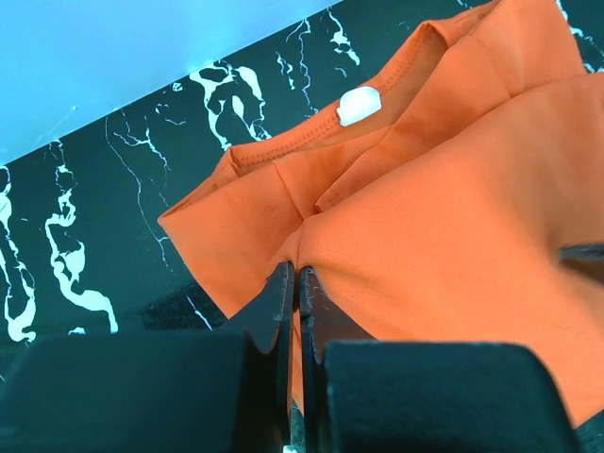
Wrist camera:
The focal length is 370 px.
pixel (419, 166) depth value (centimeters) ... 16
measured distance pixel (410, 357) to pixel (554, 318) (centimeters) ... 17
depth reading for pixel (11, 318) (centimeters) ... 22
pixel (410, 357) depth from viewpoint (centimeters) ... 3
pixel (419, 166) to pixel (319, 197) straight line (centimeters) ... 6
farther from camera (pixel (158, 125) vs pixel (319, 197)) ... pixel (158, 125)
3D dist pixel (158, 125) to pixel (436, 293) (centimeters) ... 19
